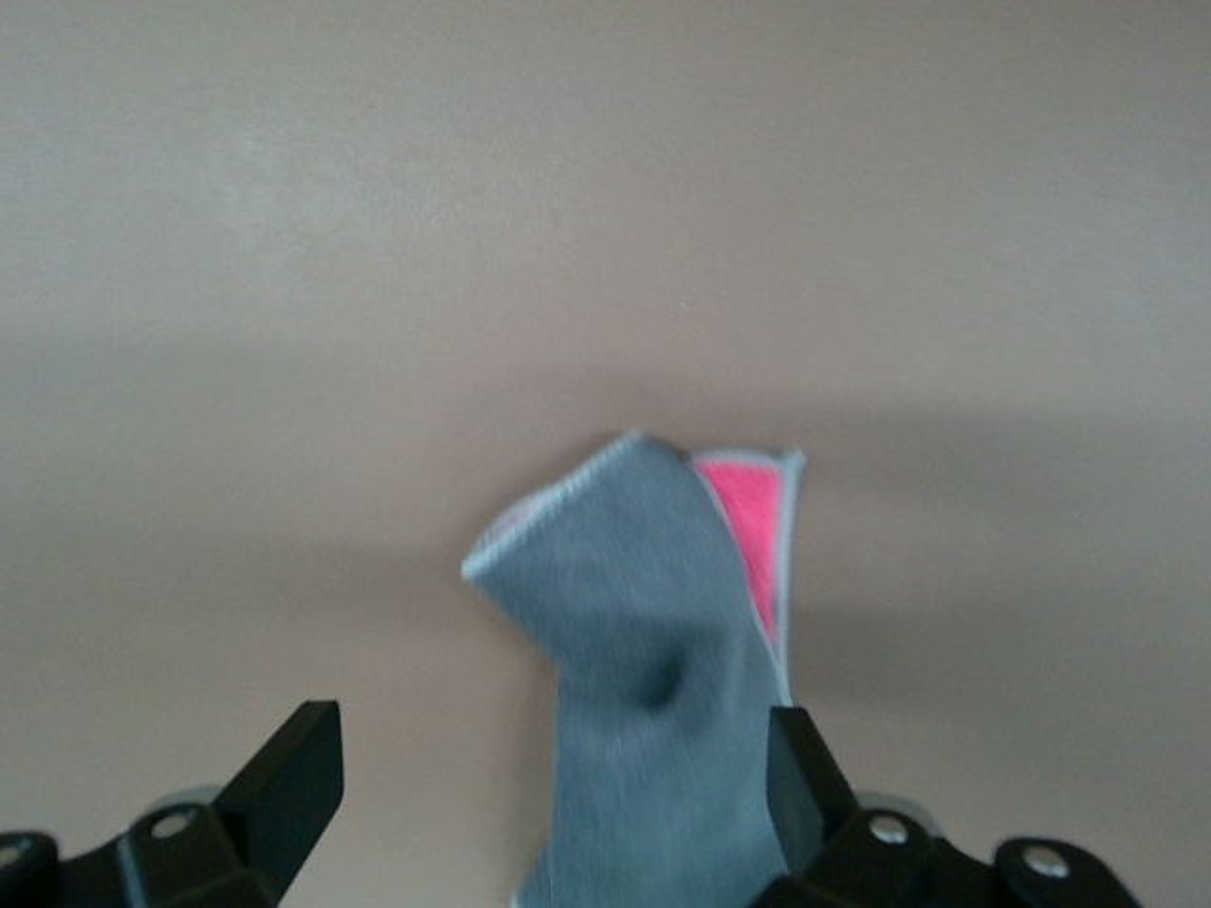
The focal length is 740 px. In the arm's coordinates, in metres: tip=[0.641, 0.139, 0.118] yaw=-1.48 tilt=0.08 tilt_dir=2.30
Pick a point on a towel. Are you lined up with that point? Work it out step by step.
Towel: pixel (653, 663)
Where the gripper would land: (594, 583)
Error right in the picture ≈ 0.020 m
Error up in the picture ≈ -0.031 m
Picture right, in the arm's axes = (cos(yaw), sin(yaw)) = (cos(-1.48), sin(-1.48)) = (0.091, -0.996)
Picture up, in the arm's axes = (-sin(yaw), cos(yaw)) = (0.996, 0.091)
Move = error right × picture right + error up × picture up = 0.020 × (0.091, -0.996) + (-0.031) × (0.996, 0.091) = (-0.029, -0.023) m
New position = tip + move = (0.641, 0.139) + (-0.029, -0.023) = (0.612, 0.116) m
Distance to move = √((-0.029)² + (-0.023)²) = 0.037 m
Lined up (within 0.02 m)? 0.037 ≥ 0.02, so no
